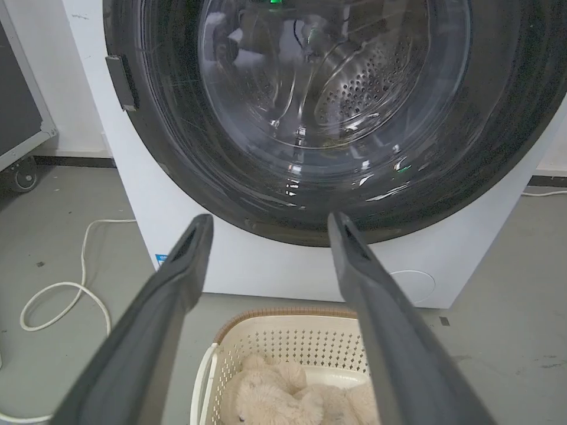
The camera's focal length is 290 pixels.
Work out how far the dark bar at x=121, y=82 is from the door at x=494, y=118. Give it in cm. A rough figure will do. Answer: 41 cm.
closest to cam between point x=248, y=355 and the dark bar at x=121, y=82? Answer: The dark bar at x=121, y=82.
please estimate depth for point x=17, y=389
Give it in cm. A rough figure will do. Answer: 49 cm.
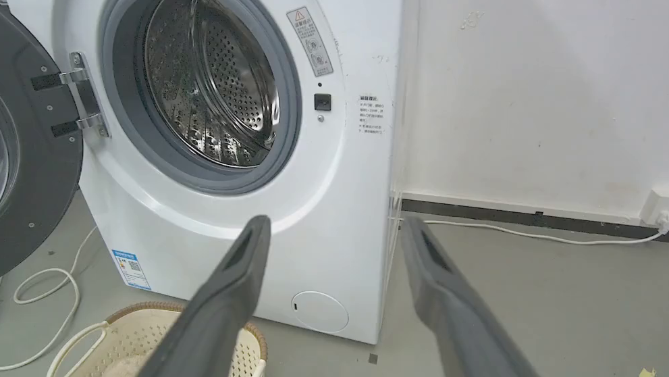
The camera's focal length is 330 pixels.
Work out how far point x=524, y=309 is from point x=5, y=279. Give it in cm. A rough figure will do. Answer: 132 cm.
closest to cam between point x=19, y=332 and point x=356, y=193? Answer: Point x=356, y=193.
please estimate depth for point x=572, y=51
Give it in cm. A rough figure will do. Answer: 77 cm.
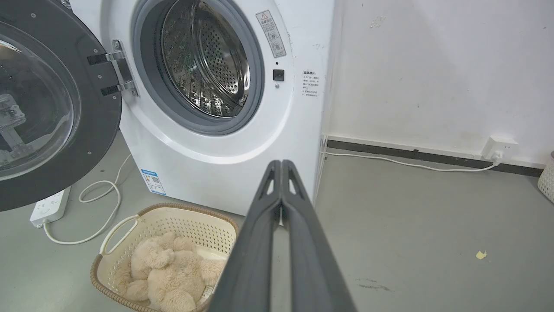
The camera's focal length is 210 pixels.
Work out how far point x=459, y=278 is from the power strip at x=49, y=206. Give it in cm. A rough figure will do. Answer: 135 cm.
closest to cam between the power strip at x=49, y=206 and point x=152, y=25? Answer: Point x=152, y=25.
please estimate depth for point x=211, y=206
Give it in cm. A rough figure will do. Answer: 72 cm.
